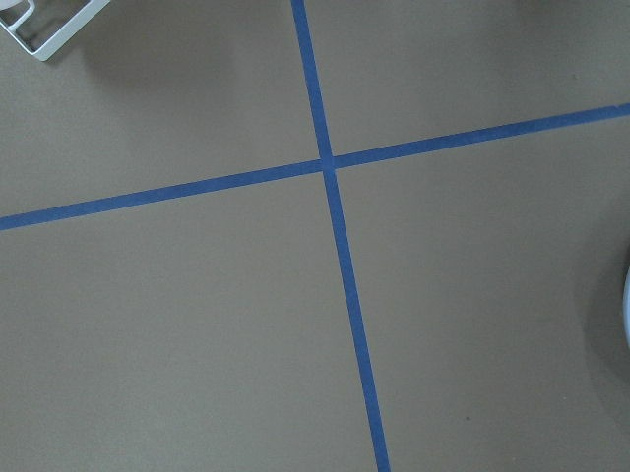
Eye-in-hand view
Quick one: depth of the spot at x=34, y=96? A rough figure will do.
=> 36 cm
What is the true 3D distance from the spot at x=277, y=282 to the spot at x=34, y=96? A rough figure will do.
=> 24 cm
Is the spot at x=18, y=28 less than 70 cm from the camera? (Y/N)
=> Y
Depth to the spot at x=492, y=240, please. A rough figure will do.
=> 36 cm
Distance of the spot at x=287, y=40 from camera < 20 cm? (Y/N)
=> N
